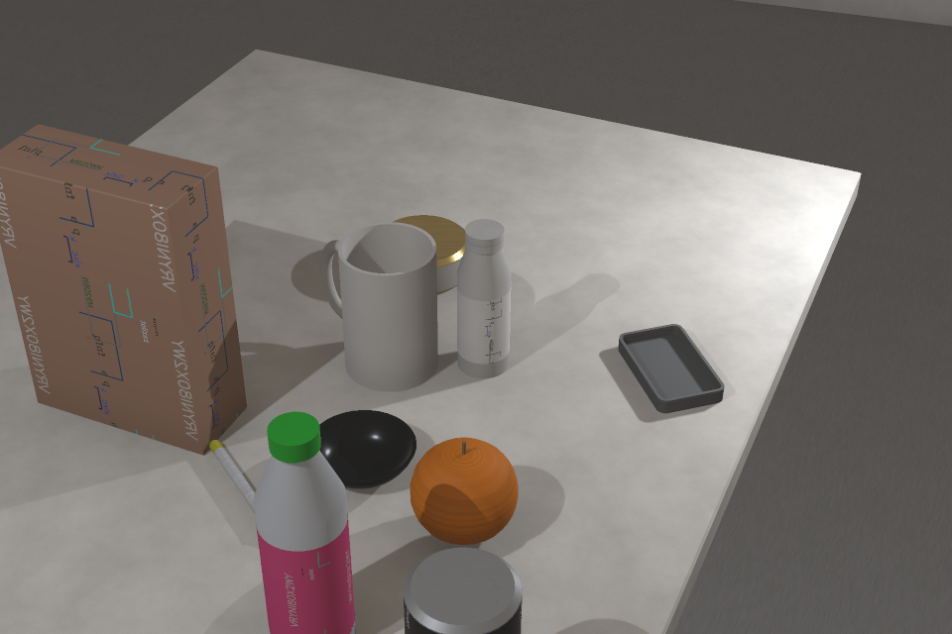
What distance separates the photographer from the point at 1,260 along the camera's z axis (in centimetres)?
124.3

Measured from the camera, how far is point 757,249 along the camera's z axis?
1.263 m

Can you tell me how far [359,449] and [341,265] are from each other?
5.51 inches

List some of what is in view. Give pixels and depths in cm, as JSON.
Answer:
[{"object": "bottle", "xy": [483, 301], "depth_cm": 106.2}, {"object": "box", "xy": [122, 285], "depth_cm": 96.2}]

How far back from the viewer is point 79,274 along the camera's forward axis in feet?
3.197

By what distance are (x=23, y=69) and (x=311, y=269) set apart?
233.6 cm

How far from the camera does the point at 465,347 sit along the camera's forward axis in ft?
3.592

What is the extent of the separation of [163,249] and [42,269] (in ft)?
0.394

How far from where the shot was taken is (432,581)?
76.5cm

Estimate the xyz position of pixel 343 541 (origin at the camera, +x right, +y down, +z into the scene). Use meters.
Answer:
(-0.079, 0.135, 0.824)

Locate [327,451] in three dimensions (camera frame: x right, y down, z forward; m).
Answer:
(-0.110, 0.100, 1.022)

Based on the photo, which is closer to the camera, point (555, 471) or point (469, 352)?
point (555, 471)

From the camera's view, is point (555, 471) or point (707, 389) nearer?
point (555, 471)

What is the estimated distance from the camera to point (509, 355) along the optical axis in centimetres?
111.7

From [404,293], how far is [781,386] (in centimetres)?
141.7

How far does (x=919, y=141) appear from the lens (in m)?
3.031

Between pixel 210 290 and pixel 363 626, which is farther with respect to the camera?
pixel 210 290

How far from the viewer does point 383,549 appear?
95.3cm
